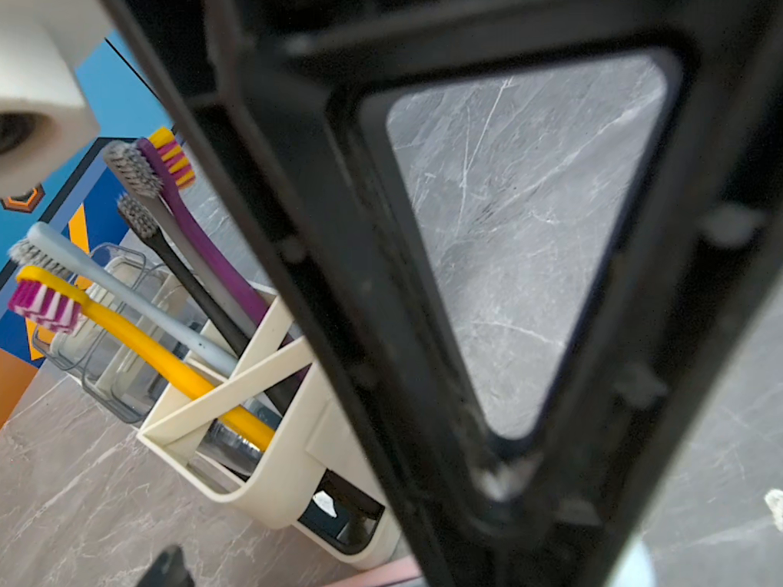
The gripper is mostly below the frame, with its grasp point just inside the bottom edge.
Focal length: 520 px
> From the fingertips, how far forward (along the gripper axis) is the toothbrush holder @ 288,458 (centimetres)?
7.8cm
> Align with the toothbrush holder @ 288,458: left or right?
left
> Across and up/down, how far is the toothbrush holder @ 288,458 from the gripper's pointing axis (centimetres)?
left 1.6cm, down 5.1cm
